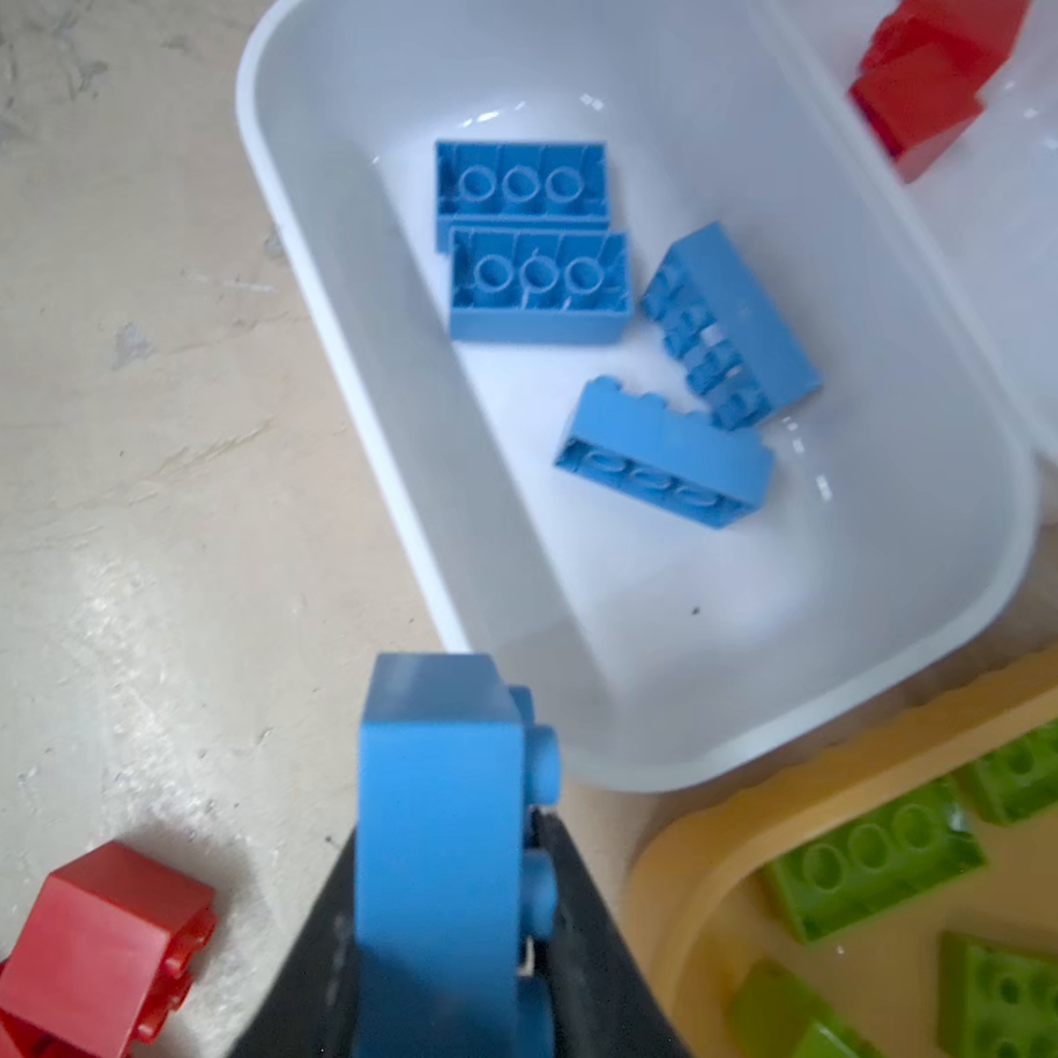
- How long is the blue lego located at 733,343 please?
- I'd guess 63 millimetres.
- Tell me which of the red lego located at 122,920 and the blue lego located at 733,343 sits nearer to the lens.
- The red lego is the nearer one.
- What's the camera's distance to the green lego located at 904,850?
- 187 millimetres.
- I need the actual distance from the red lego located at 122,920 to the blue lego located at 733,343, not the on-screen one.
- Approximately 242 millimetres.
